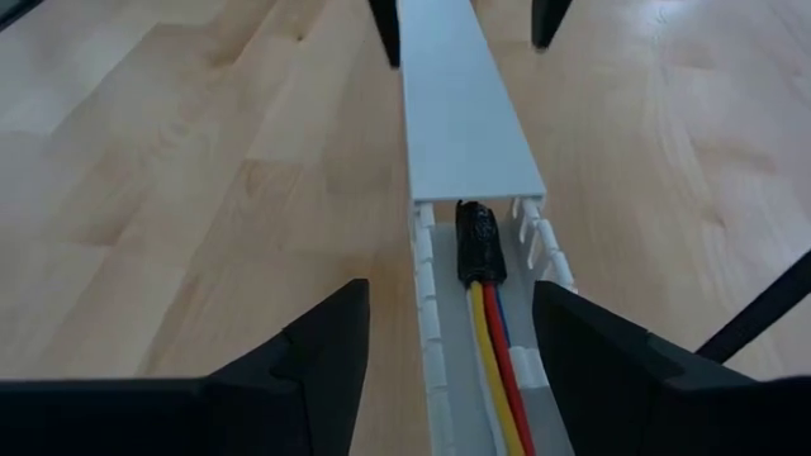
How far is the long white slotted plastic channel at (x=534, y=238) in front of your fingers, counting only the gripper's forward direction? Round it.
roughly 2 inches
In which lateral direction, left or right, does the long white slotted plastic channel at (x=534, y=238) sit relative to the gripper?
right
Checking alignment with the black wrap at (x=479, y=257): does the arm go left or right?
right
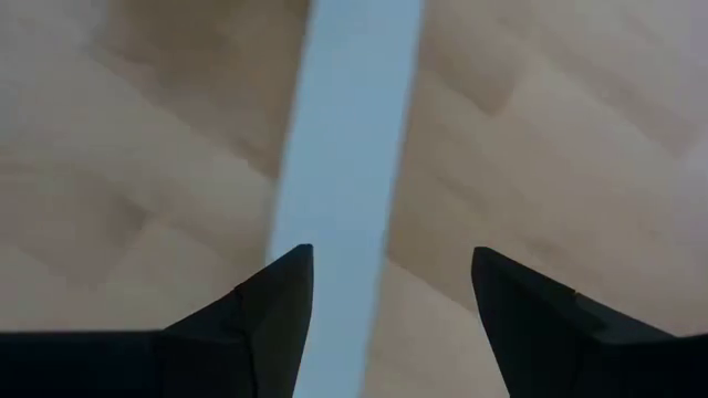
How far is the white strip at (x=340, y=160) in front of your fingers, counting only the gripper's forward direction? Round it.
roughly 3 inches
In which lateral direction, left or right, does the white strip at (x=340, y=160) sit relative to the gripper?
left
